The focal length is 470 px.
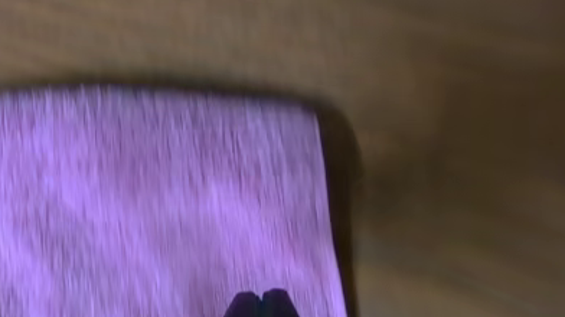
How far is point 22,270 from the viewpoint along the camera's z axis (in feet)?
0.51

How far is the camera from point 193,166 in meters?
0.15

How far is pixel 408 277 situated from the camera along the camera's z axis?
0.473ft

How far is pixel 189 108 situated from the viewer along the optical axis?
5.84 inches

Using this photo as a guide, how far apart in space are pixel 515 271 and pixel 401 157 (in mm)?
47

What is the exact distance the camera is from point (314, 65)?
0.15 metres

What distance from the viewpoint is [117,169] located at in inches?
5.93

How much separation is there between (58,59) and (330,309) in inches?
4.78

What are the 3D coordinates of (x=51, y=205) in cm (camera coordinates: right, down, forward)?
(-7.8, 1.6, 15.3)

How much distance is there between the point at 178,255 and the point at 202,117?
0.147ft

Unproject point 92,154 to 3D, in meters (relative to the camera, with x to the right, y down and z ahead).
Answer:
(-0.063, -0.001, 0.151)

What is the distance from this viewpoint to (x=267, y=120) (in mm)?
145

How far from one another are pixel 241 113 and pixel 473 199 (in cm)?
7.5

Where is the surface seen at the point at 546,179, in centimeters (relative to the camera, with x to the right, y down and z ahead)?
(7.7, 0.6, 14.0)

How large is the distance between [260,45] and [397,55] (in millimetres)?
42

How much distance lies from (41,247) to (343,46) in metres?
0.12

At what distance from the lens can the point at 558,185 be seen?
14.0 centimetres

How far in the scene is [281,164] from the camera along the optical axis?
144 millimetres
